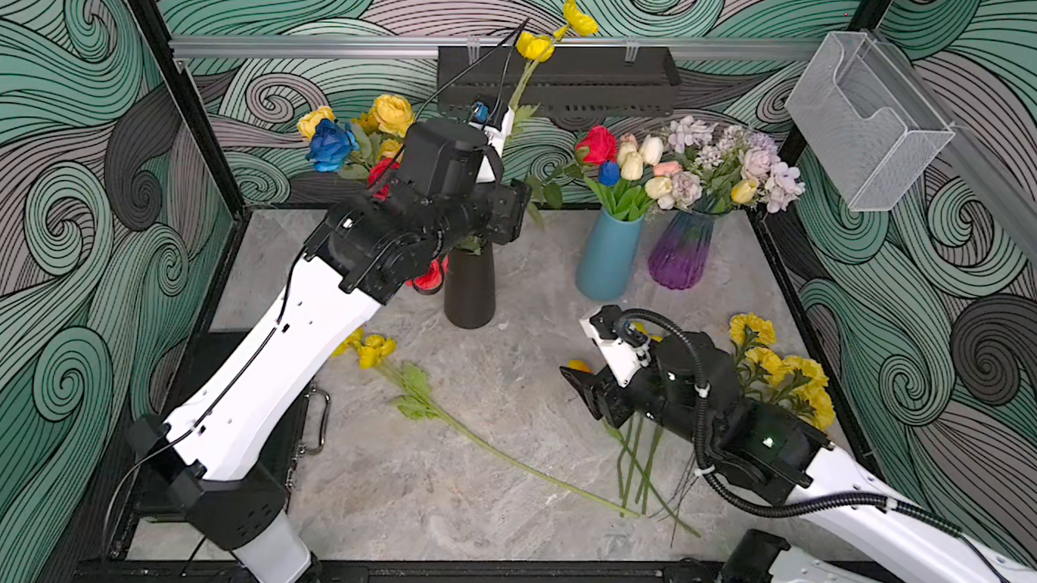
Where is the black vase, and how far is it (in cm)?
(469, 294), 101.2 cm
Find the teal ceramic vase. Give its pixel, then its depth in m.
(609, 250), 0.966 m
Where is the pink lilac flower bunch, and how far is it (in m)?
(722, 165), 0.906 m
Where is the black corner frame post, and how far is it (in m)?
(781, 165), 0.880 m
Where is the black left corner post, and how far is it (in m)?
(200, 129), 1.087 m
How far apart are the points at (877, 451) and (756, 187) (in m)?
0.497
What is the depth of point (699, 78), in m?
1.040
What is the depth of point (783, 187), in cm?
87.0
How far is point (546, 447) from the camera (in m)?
0.886
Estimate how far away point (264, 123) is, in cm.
111.9
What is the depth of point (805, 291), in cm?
112.5
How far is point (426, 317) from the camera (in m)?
1.049
